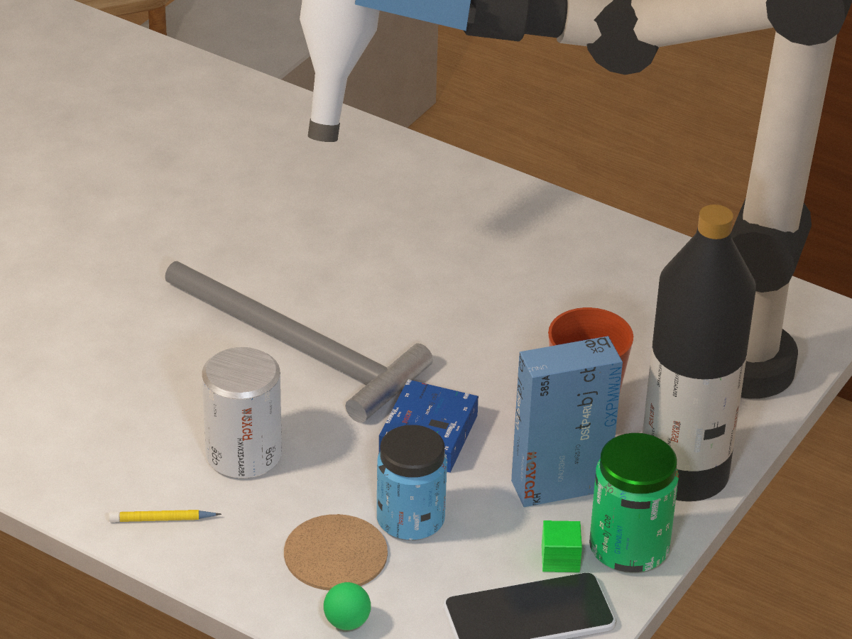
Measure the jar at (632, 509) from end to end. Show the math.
Actual size ≈ 12.9 cm
Opposite edges: (625, 570), (642, 433)
Size in pixels = √((642 - 625)² + (570 - 433)²) = 138 px
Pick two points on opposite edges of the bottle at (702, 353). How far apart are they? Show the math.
Actual size ≈ 8.6 cm
Opposite edges: (652, 346), (745, 359)
Size in pixels = √((745 - 652)² + (359 - 346)²) = 94 px
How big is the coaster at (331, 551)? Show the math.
Actual size ≈ 9.5 cm
Opposite edges: (285, 558), (386, 544)
Size in pixels = √((386 - 285)² + (558 - 544)²) = 102 px
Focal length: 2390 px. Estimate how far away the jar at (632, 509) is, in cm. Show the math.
Depth = focal length · actual size / size in pixels = 2390 · 12.9 / 138 = 223.4 cm
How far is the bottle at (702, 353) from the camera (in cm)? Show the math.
Depth = focal length · actual size / size in pixels = 2390 · 8.6 / 94 = 218.7 cm
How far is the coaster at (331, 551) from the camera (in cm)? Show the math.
Depth = focal length · actual size / size in pixels = 2390 · 9.5 / 102 = 222.6 cm
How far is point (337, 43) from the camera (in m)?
2.297
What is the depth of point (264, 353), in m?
2.271
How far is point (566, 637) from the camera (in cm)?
214.2
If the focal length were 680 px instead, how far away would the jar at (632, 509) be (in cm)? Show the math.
Depth = focal length · actual size / size in pixels = 680 · 12.9 / 138 = 63.6 cm
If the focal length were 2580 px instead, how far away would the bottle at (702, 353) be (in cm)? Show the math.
Depth = focal length · actual size / size in pixels = 2580 · 8.6 / 94 = 236.0 cm
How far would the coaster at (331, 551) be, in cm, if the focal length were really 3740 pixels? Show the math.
Depth = focal length · actual size / size in pixels = 3740 · 9.5 / 102 = 348.3 cm
